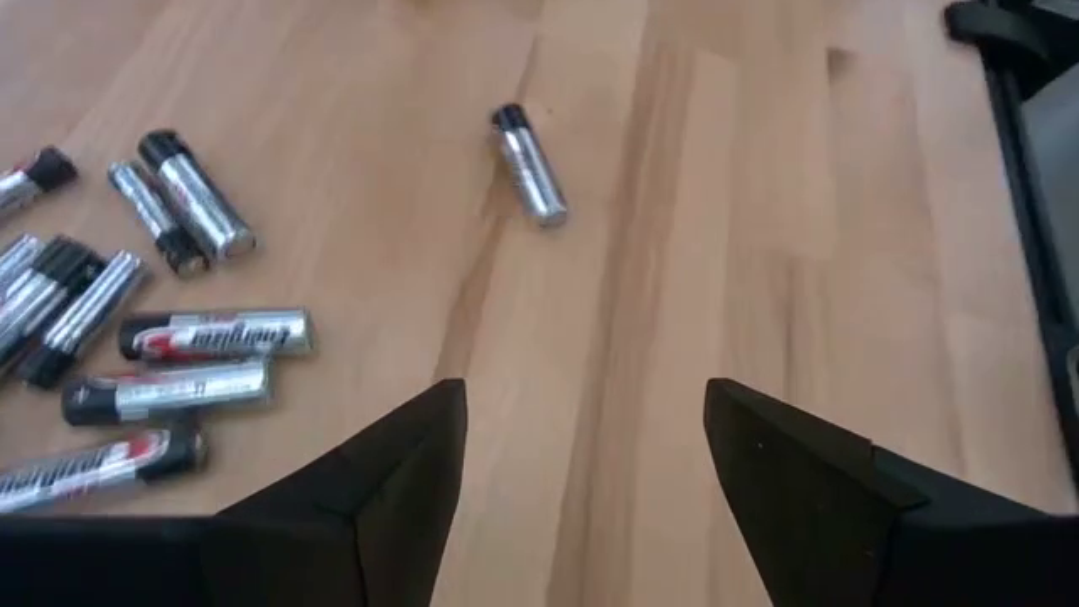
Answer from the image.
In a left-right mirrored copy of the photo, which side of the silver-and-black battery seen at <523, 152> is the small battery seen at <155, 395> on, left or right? right
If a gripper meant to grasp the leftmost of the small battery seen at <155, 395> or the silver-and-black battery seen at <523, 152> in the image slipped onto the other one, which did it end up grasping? the silver-and-black battery
